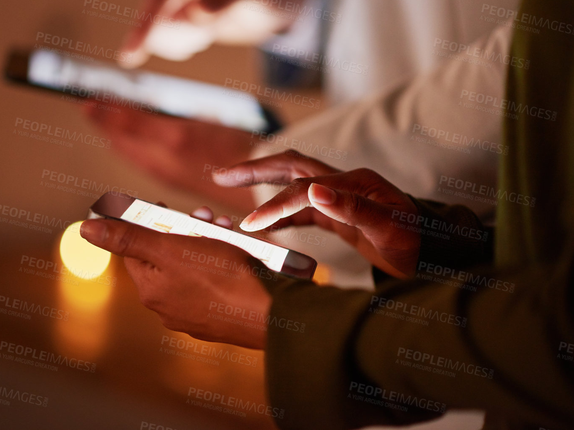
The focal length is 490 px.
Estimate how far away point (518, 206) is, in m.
0.15
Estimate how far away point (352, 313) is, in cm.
13.7
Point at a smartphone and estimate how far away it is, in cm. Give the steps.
Pixel: (138, 90)
Edges: (6, 62), (277, 121)
Apparent size = sqrt((277 - 6)^2 + (121 - 62)^2) = 277 px
True size ≈ 16.0 cm
Depth = focal length * true size / apparent size = 490 * 16.0 / 277 = 28.3 cm
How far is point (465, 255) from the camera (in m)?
0.16
